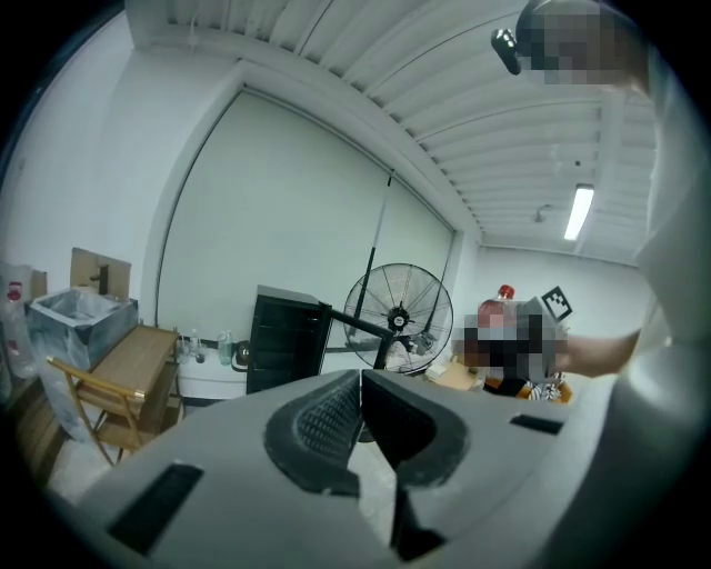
Question: Which is nearer to the camera, would you say: the spot at <338, 138> or the fridge at <283, 339>?
Answer: The fridge at <283, 339>.

Question: Which is nearer to the camera, would you say: the spot at <288, 363> or the spot at <420, 155>?
Answer: The spot at <288, 363>.

Question: Which is nearer to the camera, would you say: the spot at <454, 295> or the spot at <313, 209>?
Answer: The spot at <313, 209>.

Question: Which is nearer to the camera, would you say: the spot at <431, 186> or the spot at <439, 268>?
Answer: The spot at <431, 186>.

Question: What's the spatial distance between the fridge at <283, 339> and the spot at <420, 155>?
Answer: 2.35 m.

Question: How far is the spot at <338, 138> away from the spot at <313, 209>?
Answer: 0.82 m.

